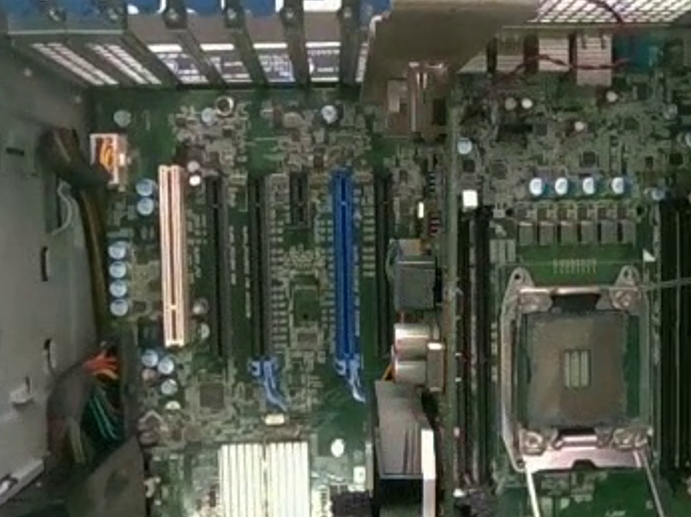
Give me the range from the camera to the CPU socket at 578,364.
39.0 cm.
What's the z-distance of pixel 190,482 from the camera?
38.9 cm.
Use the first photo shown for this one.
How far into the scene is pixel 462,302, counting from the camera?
38.8 cm.
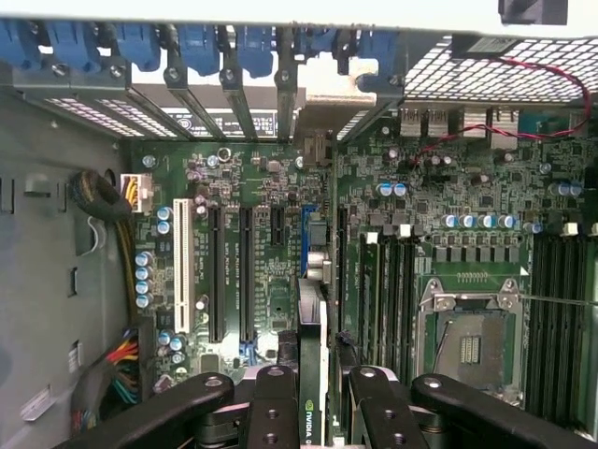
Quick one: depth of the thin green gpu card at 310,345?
13.2 cm.
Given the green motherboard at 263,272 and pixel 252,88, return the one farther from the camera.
The green motherboard at 263,272.
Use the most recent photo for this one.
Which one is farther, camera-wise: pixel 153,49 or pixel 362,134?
Pixel 362,134.
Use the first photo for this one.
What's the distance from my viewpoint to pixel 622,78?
38.8 cm.
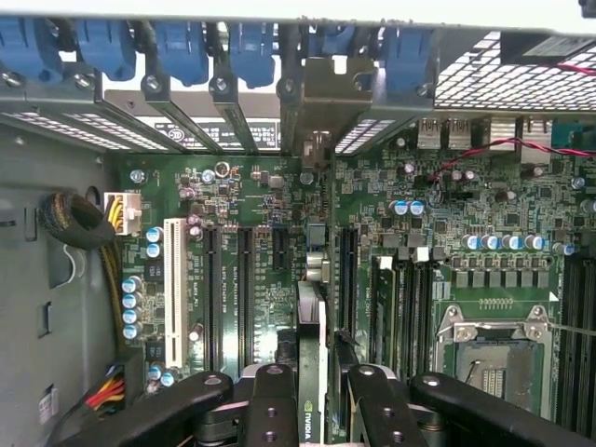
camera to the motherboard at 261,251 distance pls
22.1 cm.
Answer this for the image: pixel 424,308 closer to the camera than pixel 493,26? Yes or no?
No.
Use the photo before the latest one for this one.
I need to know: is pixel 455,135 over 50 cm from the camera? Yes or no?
No.
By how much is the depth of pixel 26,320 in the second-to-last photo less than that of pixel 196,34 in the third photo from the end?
14.4 cm.
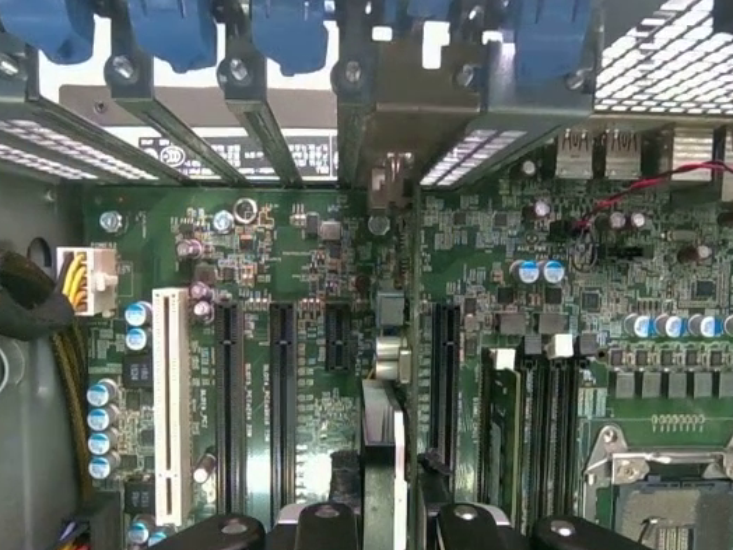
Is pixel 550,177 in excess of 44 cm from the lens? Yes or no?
No.
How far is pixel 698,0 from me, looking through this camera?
9.5 cm.
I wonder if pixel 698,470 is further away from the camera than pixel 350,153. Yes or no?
Yes.
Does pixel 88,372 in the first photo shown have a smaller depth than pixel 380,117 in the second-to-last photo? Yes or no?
No.
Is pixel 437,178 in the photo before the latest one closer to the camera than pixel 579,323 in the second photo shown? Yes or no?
Yes.
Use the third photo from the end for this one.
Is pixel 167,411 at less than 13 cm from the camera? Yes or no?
Yes.
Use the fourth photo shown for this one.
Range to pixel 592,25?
9.1 cm.
